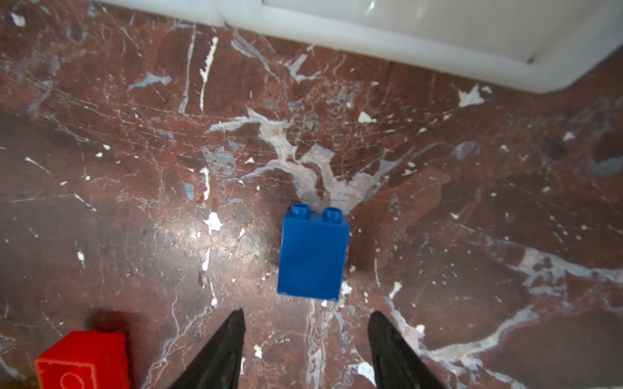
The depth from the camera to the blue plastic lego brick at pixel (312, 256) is 4.2 inches.
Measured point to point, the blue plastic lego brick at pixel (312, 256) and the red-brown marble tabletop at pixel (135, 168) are 4.0 inches apart.
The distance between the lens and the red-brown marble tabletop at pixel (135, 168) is 4.6 inches.
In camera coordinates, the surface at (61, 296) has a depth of 5.3 inches.
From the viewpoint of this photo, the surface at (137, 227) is 4.8 inches away.
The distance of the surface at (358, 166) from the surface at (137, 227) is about 5.0 inches.
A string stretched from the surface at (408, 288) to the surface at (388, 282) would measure 0.5 inches.
